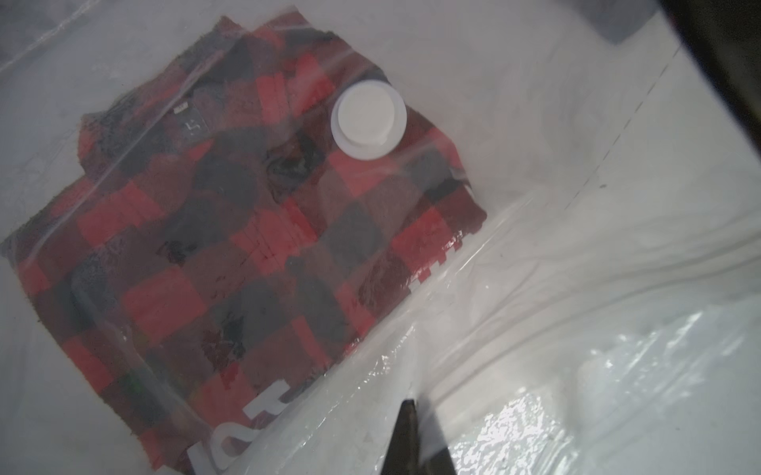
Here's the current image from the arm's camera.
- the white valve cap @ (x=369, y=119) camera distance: 16.4 centimetres.
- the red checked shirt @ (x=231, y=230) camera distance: 17.5 centimetres.
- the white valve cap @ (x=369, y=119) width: 5.0 centimetres.
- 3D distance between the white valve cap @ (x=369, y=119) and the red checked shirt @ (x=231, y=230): 11.3 centimetres.
